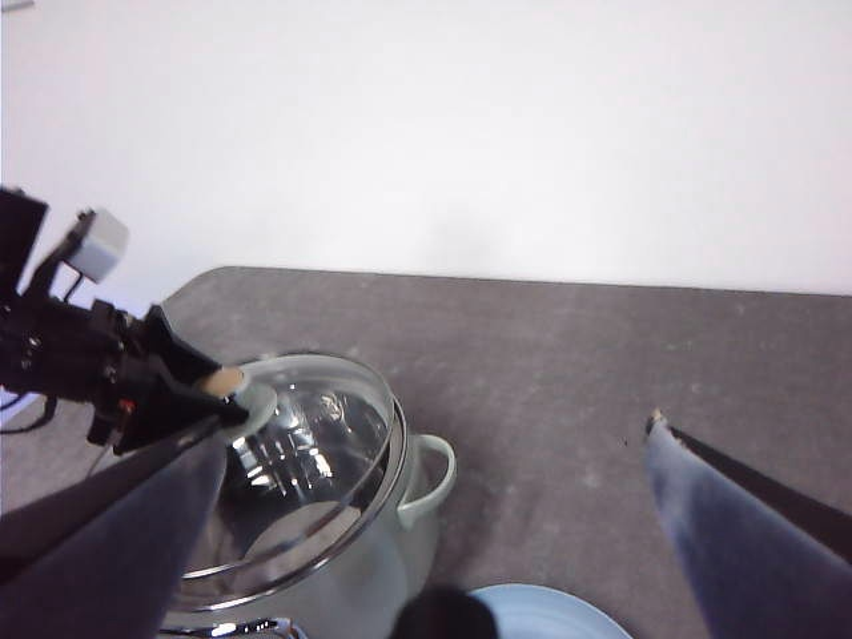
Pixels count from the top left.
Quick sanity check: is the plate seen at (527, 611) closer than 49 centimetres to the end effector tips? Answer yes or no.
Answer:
Yes.
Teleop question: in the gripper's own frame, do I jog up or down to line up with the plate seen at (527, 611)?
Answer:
Down.
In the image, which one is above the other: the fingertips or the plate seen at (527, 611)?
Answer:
The fingertips.
